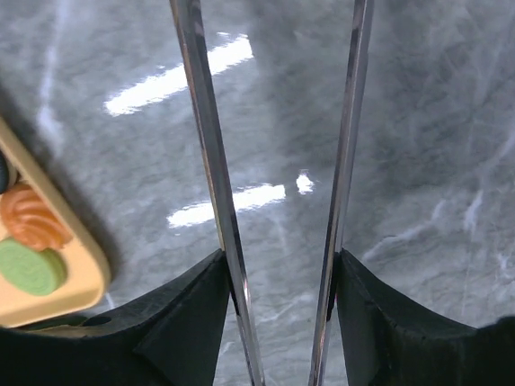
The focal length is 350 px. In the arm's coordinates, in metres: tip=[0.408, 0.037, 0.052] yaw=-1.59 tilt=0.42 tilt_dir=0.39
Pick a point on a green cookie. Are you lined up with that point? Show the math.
Green cookie: at (31, 267)
Going straight down, the gripper lands at: (298, 214)
Offset right in the image ≈ -0.170 m
Offset up in the image ≈ -0.047 m
Image right, in the arm's axes = (cos(yaw), sin(yaw)) = (cos(-1.59), sin(-1.59)) = (-0.019, -1.000)
Image up, in the arm's axes = (-sin(yaw), cos(yaw)) = (1.000, -0.019)
Move = offset right × image right + offset up × image up = -0.170 × (-0.019, -1.000) + (-0.047) × (1.000, -0.019) = (-0.044, 0.171) m
New position = tip + move = (0.408, 0.037) + (-0.044, 0.171) = (0.364, 0.208) m
Distance to move = √((-0.044)² + 0.171²) = 0.177 m
Lined up (within 0.02 m)? 0.177 ≥ 0.02, so no
